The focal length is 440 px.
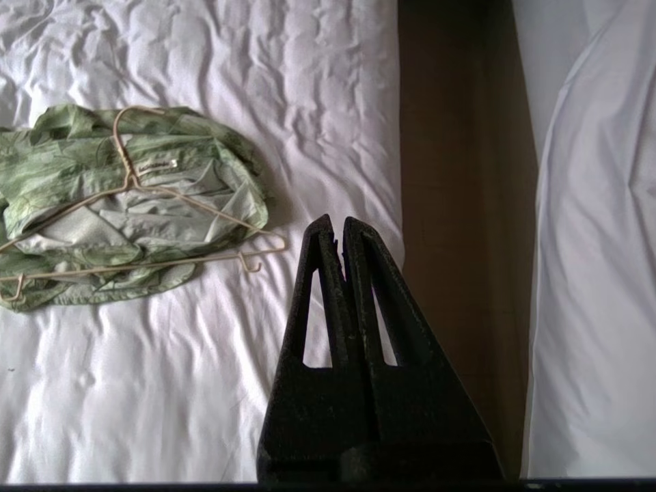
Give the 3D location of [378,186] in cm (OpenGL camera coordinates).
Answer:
(8.0, 9.8, -72.5)

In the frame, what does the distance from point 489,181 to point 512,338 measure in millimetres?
542

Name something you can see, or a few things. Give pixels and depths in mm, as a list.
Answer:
- shirt [67,164]: 539 mm

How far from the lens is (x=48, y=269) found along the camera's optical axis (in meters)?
0.53

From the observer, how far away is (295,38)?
0.76 metres

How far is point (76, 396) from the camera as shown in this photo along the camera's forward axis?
518mm

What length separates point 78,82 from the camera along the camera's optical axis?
622 mm

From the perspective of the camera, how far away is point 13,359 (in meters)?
0.51

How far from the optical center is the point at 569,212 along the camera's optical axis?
99.5cm

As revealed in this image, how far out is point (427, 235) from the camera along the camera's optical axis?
1.50m

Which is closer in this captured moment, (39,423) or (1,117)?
(39,423)

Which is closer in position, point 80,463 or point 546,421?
point 80,463

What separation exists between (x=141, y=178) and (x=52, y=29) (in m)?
0.30

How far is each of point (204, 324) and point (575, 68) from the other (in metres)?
1.04

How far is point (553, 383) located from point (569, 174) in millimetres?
471

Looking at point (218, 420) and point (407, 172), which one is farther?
point (407, 172)

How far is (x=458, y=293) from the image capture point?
147.3 cm

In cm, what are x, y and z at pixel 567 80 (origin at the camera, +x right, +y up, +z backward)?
(57.5, 39.8, -108.2)
